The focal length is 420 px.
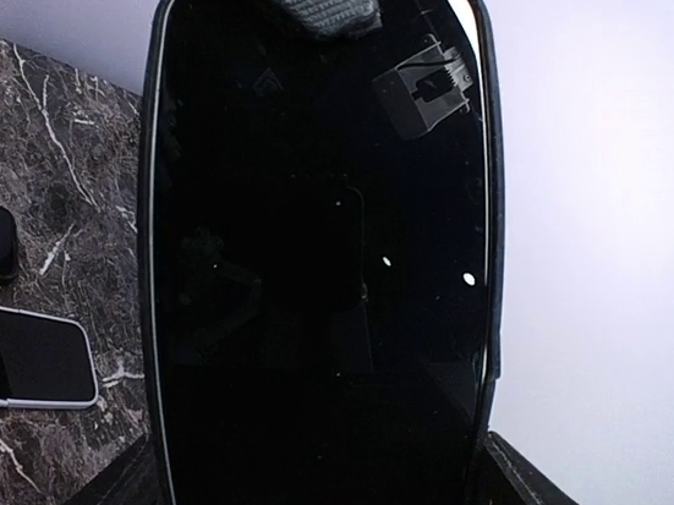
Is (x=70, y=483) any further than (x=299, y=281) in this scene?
Yes

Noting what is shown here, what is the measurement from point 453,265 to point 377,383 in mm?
26

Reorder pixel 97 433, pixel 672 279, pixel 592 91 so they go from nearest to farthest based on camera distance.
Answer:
pixel 97 433 → pixel 672 279 → pixel 592 91

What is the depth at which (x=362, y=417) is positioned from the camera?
7.6 cm

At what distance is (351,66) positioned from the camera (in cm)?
7.4

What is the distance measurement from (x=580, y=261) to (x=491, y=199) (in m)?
0.579

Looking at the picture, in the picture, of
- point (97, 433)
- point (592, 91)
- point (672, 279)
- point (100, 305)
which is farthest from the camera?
point (592, 91)

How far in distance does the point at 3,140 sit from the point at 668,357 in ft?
3.007

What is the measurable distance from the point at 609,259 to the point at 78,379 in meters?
0.667

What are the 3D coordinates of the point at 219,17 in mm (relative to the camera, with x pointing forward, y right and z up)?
(71, -23, 46)

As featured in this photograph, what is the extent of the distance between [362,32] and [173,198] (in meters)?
0.047

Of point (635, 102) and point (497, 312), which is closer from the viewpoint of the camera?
point (497, 312)

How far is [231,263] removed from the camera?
73 millimetres

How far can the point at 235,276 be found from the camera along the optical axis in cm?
7.3

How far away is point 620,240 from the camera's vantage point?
53.0 centimetres

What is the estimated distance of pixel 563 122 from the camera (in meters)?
0.561

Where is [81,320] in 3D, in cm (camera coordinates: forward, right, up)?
(31.7, -22.3, -6.1)

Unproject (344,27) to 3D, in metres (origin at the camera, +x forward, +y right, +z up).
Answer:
(0.070, 0.002, 0.041)

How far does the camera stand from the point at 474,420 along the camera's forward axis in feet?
0.256

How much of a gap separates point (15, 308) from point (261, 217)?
30.7 cm

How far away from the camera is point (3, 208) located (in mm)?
282

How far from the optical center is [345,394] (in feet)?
0.249

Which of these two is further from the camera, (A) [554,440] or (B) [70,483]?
(A) [554,440]
